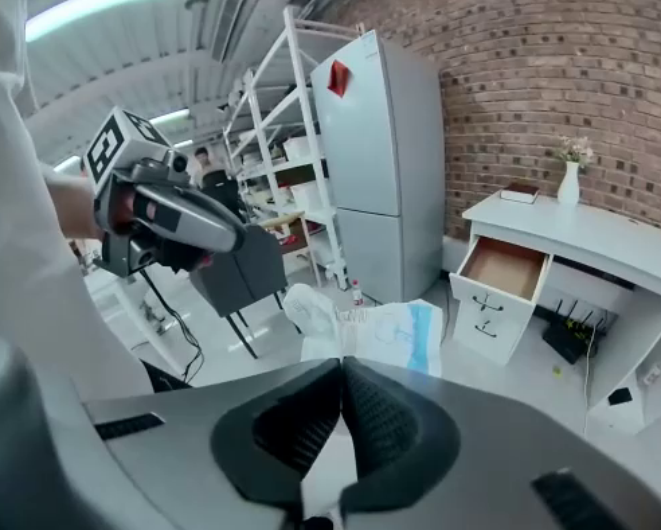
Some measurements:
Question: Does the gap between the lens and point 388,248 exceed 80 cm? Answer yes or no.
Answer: yes

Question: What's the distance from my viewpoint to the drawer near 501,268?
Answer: 74.2 cm

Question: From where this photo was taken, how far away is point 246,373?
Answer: 118.5 cm

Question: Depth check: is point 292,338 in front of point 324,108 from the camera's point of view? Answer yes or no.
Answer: no

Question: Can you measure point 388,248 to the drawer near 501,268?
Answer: 60.4 cm

